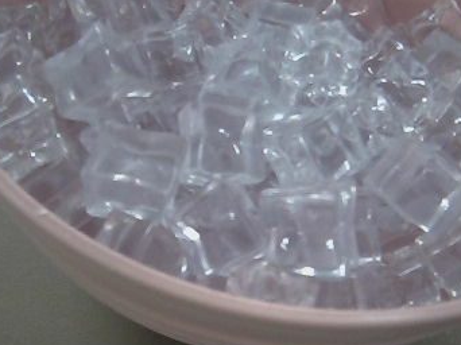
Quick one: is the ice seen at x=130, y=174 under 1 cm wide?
No
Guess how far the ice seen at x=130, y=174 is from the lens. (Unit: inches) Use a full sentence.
Along the camera's viewing axis, the ice seen at x=130, y=174 is 6.9 in out.
